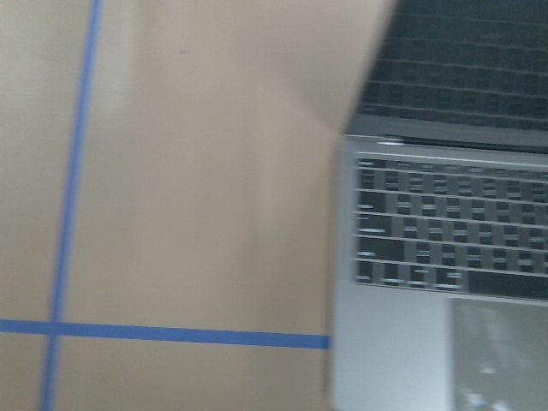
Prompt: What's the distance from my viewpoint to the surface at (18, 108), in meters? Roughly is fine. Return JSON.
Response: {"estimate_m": 0.37}

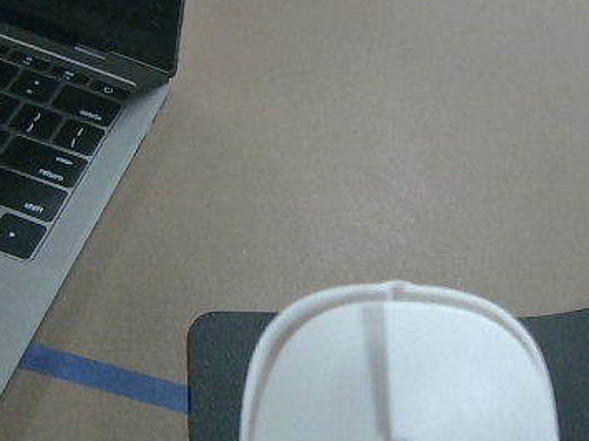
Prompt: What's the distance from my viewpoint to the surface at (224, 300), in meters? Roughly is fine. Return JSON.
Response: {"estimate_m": 0.31}

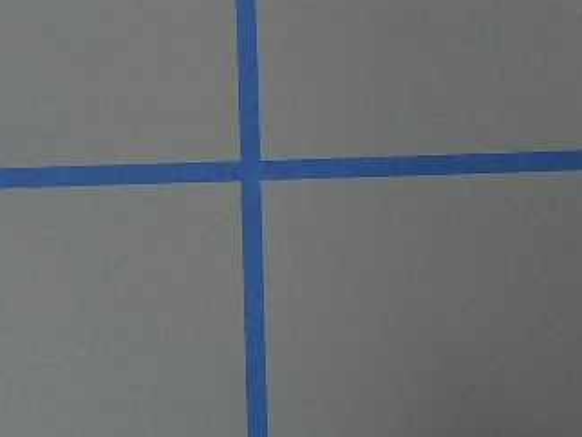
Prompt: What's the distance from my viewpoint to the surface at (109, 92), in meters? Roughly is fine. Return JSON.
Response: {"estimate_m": 0.42}

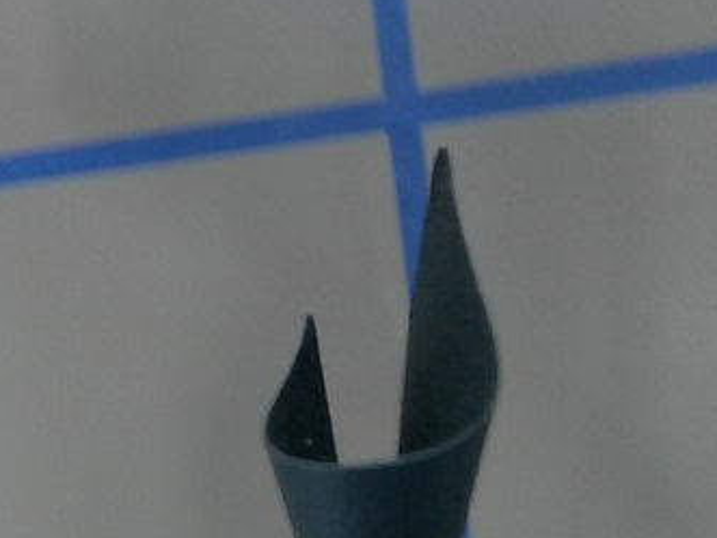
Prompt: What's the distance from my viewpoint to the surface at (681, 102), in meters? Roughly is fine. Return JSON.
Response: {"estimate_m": 0.28}

